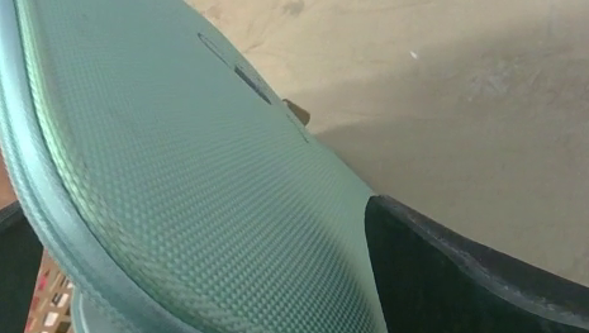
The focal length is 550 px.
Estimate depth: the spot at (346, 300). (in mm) 146 mm.
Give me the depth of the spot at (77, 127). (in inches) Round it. 4 in.
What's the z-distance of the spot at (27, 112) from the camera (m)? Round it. 0.10 m.
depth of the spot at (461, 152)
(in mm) 380 mm.
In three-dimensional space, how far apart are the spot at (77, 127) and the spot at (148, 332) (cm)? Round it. 4 cm.
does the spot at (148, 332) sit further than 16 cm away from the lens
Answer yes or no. No.
